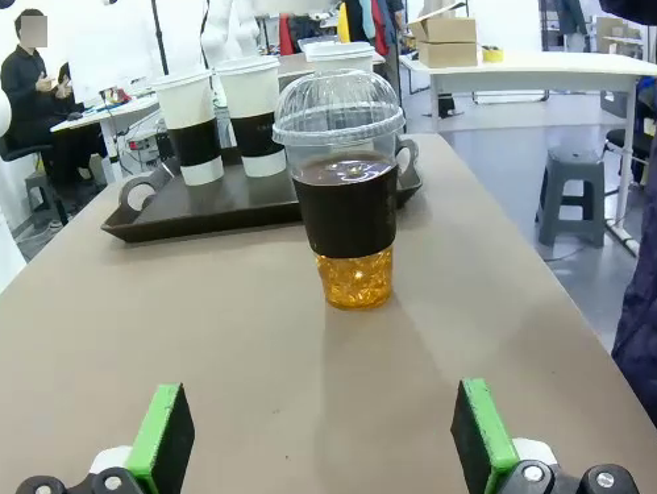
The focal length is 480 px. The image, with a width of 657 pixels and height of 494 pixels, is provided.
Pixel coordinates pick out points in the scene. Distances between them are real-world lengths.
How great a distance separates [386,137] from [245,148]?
0.400 metres

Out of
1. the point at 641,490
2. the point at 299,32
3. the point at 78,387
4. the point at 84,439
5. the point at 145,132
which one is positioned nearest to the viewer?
the point at 641,490

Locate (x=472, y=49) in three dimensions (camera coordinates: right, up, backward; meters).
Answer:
(0.513, 0.710, -1.565)

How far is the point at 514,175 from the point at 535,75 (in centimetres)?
145.2

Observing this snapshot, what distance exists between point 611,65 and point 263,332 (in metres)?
2.032

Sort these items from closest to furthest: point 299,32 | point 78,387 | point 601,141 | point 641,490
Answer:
point 641,490 < point 78,387 < point 601,141 < point 299,32

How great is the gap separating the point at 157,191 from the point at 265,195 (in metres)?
0.200

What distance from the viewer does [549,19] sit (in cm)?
497.7

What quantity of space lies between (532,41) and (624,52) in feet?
4.056

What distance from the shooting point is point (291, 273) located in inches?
17.26

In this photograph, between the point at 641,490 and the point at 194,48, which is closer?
the point at 641,490

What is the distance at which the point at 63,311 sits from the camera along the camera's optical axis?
428 mm

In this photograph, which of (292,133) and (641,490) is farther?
(292,133)

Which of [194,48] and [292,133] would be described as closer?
[292,133]

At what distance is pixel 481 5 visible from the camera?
15.386 ft

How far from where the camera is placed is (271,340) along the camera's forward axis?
13.83 inches

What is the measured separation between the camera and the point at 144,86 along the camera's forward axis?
91.77 inches

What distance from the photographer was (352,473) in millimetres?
237

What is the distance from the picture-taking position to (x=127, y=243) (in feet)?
1.820

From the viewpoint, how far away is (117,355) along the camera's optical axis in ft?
1.169

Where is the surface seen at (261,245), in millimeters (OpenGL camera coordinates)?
(-70, 1, -495)

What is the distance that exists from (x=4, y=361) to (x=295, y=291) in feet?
0.921

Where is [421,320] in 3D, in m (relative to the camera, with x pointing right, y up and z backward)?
(0.070, -0.055, -0.349)
